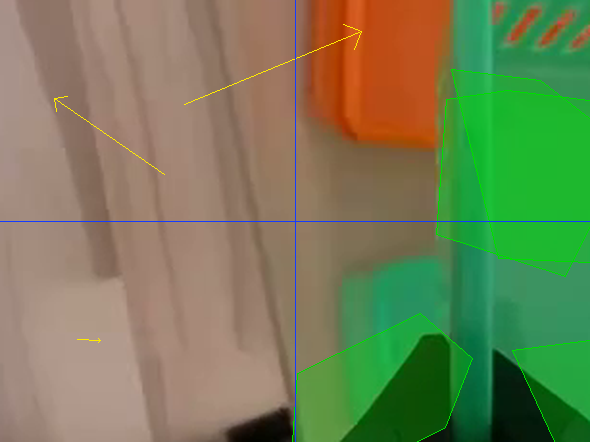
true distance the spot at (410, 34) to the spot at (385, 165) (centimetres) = 6.2
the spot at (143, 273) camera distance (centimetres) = 37.2
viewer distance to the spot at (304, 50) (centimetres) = 24.6
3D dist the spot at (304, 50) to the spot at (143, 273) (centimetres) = 18.1
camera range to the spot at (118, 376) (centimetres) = 36.8
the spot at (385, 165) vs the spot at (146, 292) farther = spot at (146, 292)
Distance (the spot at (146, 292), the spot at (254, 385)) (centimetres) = 8.9
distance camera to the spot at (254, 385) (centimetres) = 39.9
